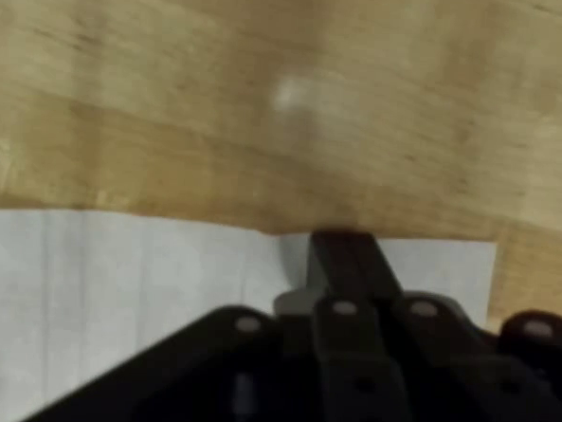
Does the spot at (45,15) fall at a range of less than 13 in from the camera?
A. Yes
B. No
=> A.
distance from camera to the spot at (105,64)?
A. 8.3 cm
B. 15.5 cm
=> B.
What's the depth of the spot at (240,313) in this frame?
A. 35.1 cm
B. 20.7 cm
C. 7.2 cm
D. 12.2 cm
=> D.
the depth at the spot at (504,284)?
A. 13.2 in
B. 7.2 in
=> B.
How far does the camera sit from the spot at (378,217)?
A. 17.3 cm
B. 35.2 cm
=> A.
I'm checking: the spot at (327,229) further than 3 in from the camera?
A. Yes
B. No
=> A.
